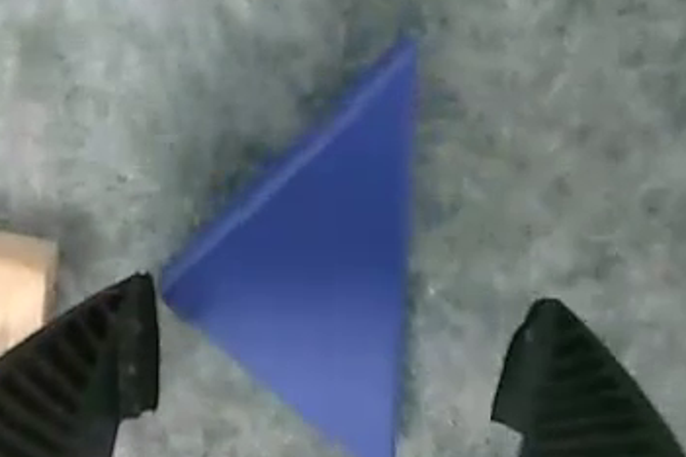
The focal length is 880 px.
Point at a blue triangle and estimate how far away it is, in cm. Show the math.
Pixel: (294, 282)
Edge pixels: (179, 254), (408, 264)
Apparent span = sqrt((408 - 179)^2 + (264 - 254)^2) = 229 px
Physical span ≈ 3.3 cm
Depth = focal length * physical span / apparent span = 880 * 3.3 / 229 = 12.7 cm
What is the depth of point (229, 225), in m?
0.123
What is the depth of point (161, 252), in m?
0.133
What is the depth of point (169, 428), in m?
0.142
